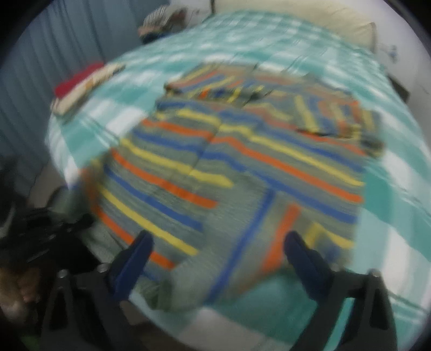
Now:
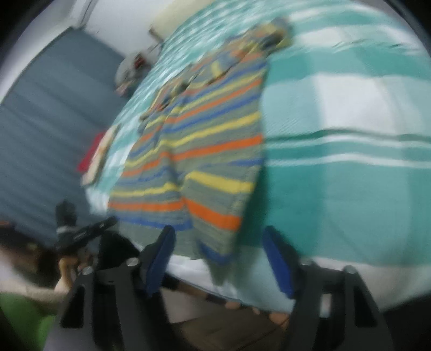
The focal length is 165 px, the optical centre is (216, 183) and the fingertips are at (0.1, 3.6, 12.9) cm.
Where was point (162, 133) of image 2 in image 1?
[221, 156]
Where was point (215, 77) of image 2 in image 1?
[309, 130]
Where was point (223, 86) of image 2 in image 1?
[319, 157]
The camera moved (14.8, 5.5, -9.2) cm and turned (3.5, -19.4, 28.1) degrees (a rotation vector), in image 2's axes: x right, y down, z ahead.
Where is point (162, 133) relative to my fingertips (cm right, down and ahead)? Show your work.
In image 1: (221, 156)
Lens distortion: small
Corrected for the turn = (221, 156) rotated by (-3.5, 19.4, -28.1) degrees = (265, 152)
Shift in x = 265 − 162 = 103 px
Pixels from centre = 265 − 216 = 49 px
Depth = (focal length × move right − pixels from centre × move ahead) ÷ shift = (165 × 14.8 − 49 × (-9.2)) ÷ 103 = (2442 − (-450.8)) ÷ 103 = 2892.8 ÷ 103 = 28.1 cm
Right of the camera ≈ -10.0 cm
Down from the camera ≈ -9.2 cm
Offset = (right, down, depth) − fingertips = (-10.0, -9.2, 28.1) − (0.1, 3.6, 12.9) = (-10.1, -12.8, 15.2) cm
Between the fingers? no
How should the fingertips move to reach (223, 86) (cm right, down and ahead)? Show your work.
In image 1: (319, 157)
Lens distortion: too large to triangulate
Depth by eye ≈ 22.6 cm
Right of the camera ≈ 1.0 cm
Down from the camera ≈ -15.2 cm
Offset = (right, down, depth) − fingertips = (1.0, -15.2, 22.6) − (0.1, 3.6, 12.9) = (0.9, -18.8, 9.7) cm
Between the fingers? no
